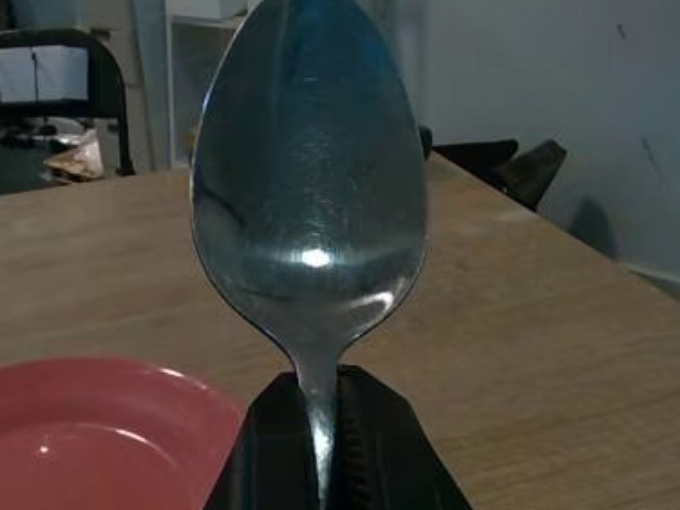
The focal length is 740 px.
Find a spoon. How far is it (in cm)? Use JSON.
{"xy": [308, 217], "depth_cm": 12.0}
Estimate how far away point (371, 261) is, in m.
0.119
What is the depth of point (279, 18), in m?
0.131
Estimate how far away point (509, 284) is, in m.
0.456
